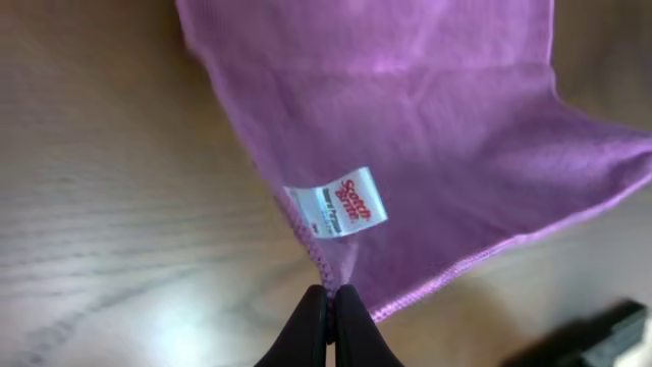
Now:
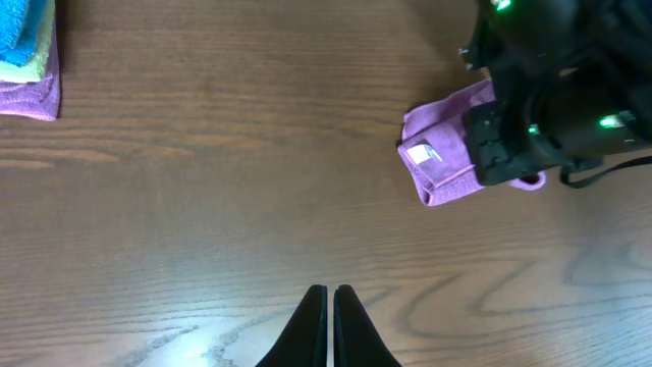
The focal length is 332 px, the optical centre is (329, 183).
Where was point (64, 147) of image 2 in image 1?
out of view
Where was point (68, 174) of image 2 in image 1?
out of view
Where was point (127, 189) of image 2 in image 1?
out of view
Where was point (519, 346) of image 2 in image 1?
[498, 299]
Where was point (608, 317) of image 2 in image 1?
[580, 260]
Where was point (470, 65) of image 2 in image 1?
moved
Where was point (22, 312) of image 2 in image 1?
out of view
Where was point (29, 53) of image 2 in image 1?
out of view
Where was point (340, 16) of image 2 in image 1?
out of view
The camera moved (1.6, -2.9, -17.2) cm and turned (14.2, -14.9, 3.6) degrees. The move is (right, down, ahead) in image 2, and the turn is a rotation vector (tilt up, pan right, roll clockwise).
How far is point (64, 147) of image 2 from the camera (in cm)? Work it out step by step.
Same point in image 1: out of view, so can't triangulate
Depth by eye ≈ 33.2 cm
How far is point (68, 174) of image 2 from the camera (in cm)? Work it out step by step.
Same point in image 1: out of view, so can't triangulate
Depth by eye ≈ 33.1 cm
